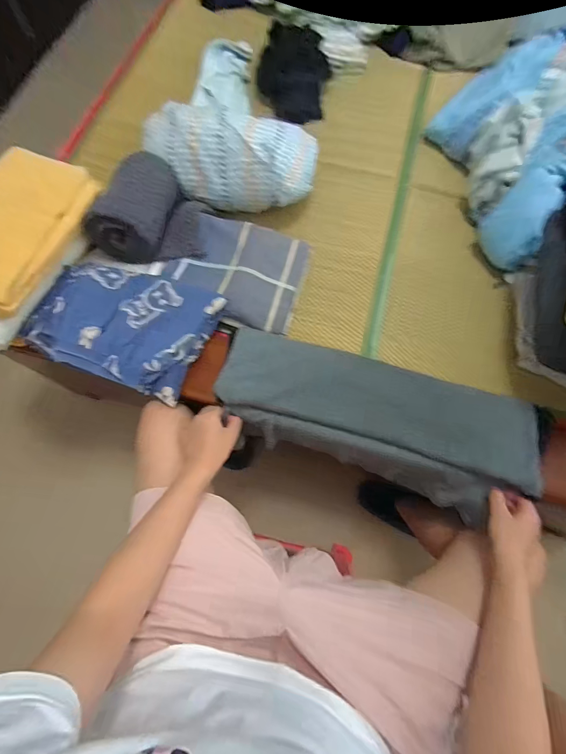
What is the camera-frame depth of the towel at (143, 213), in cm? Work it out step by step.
Edges: (89, 208), (204, 208)
Real span across the line of sight ≈ 21.3 cm
Apparent span = 204 - 89 = 115 px
Focal length ≈ 360 px
Depth = focal length · real span / apparent span = 360 · 21.3 / 115 = 66.7 cm
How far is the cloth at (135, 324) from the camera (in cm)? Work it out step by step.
Edges: (44, 296), (199, 355)
Real span across the line of sight ≈ 27.2 cm
Apparent span = √((199 - 44)² + (355 - 296)²) = 166 px
Depth = focal length · real span / apparent span = 360 · 27.2 / 166 = 59.0 cm
